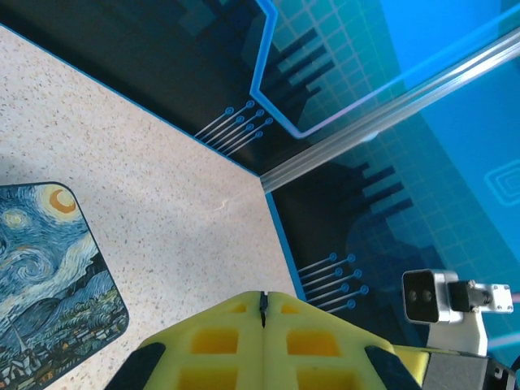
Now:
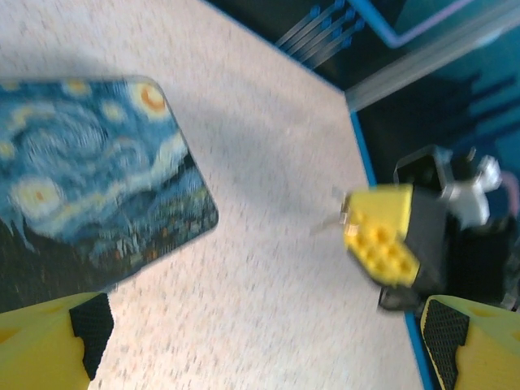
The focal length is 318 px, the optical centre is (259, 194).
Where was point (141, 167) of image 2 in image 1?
[43, 275]
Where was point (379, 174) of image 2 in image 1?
[294, 249]
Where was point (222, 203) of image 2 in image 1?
[136, 297]
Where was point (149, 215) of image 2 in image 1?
[47, 329]
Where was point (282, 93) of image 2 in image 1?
[200, 179]
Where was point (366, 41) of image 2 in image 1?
[274, 133]
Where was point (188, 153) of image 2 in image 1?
[98, 253]
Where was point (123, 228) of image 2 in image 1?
[13, 350]
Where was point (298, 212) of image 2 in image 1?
[217, 297]
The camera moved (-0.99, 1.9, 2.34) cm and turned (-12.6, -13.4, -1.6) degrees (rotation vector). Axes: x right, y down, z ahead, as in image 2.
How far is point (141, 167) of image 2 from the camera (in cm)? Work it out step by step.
Same point in image 1: (43, 275)
Lens distortion: small
Corrected for the turn = (43, 275) rotated by (12.6, 13.4, 1.6) degrees = (142, 194)
Parallax in y = 194 − 167 = 27 px
Pixels from centre = 194 − 194 = 0 px
Depth = (focal length × move down − pixels from centre × move ahead) ÷ parallax = (318 × 1.9 − 0 × 2.34) ÷ 27 = (604.2 − 0) ÷ 27 = 604.2 ÷ 27 = 22.4 cm
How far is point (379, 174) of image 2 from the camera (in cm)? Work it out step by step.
Same point in image 1: (294, 249)
Lens distortion: small
Corrected for the turn = (294, 249) rotated by (12.6, 13.4, 1.6) degrees = (371, 181)
Parallax in x = 371 − 379 = -8 px, too small to triangulate
Estimated depth ≈ 74.5 cm
